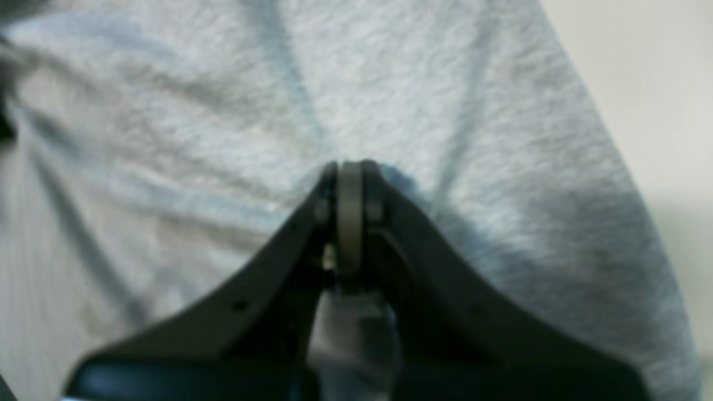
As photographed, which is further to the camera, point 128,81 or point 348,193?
point 128,81

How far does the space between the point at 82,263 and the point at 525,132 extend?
22.5cm

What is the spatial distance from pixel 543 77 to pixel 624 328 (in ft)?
0.318

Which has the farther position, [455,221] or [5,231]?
[5,231]

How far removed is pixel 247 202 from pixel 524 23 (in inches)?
5.39

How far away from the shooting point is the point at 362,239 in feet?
0.302

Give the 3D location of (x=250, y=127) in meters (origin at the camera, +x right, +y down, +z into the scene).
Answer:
(-0.049, -0.034, 0.142)

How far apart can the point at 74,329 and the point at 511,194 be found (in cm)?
23.4

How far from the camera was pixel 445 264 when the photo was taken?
0.070 metres

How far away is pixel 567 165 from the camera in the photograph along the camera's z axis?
0.115 metres

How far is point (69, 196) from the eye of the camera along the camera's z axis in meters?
0.161

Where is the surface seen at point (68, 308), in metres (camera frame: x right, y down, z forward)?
(-0.159, 0.060, 0.166)

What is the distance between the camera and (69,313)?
166mm

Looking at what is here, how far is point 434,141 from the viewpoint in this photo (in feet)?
0.406

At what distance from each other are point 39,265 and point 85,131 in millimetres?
81

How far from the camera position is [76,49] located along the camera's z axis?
0.155 meters

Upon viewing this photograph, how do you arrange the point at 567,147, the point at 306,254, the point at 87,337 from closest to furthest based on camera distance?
the point at 306,254
the point at 567,147
the point at 87,337

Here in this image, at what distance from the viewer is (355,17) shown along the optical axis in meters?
0.132

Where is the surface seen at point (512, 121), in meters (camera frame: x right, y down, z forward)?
(0.060, -0.031, 0.118)

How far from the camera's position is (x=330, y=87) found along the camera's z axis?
0.446 feet

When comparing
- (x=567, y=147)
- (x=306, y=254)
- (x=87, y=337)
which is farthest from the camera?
(x=87, y=337)
